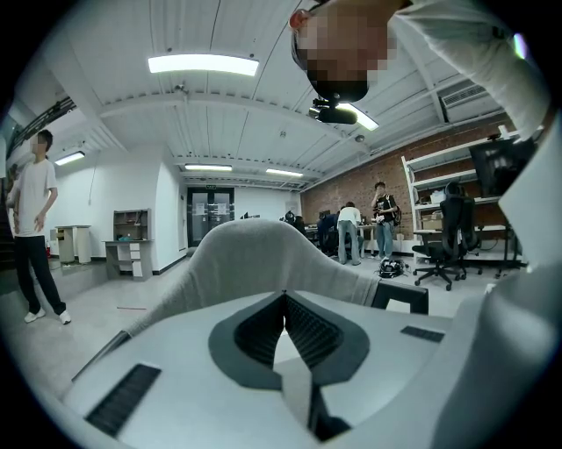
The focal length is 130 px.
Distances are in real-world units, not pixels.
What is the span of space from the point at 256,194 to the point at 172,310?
4661mm

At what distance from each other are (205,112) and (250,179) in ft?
9.06

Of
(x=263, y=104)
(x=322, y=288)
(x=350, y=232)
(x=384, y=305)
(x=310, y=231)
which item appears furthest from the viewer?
(x=310, y=231)

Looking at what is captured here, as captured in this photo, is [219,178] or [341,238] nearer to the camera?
[341,238]

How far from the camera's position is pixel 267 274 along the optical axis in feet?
1.10

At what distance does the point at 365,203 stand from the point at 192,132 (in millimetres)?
4518

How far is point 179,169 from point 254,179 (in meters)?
2.44

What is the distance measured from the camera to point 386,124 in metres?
1.98

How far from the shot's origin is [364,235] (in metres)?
3.29

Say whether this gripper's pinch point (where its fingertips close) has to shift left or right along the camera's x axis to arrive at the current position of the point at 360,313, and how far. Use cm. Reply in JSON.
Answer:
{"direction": "right", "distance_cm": 4.3}

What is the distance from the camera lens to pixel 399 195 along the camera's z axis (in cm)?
241.9

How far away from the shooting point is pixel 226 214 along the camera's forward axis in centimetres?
436.7

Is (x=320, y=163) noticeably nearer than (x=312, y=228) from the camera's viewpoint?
Yes

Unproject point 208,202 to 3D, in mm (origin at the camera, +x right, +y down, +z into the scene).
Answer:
(-2514, -798, 4165)

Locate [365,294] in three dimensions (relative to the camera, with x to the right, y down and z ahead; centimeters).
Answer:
(19.4, 16.0, 25.5)

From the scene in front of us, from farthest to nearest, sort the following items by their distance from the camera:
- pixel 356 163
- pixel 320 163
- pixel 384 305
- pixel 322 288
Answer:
pixel 320 163 → pixel 356 163 → pixel 322 288 → pixel 384 305

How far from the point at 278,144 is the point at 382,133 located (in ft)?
8.35

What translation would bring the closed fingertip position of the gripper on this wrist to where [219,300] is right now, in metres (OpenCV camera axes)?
(-0.154, 0.122, 0.156)

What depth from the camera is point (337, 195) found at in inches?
163.17

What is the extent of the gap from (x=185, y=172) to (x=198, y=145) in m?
1.35

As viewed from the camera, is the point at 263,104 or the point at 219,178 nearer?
the point at 263,104

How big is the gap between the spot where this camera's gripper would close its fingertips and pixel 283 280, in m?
0.25

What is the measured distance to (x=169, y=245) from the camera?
2.62 metres

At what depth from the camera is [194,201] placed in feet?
13.09

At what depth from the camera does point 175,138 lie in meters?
2.10

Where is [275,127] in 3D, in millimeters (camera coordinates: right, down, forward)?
(-134, -2032, 2368)

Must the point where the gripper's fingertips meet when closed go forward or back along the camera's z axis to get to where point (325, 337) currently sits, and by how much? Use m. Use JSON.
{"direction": "back", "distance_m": 0.045}
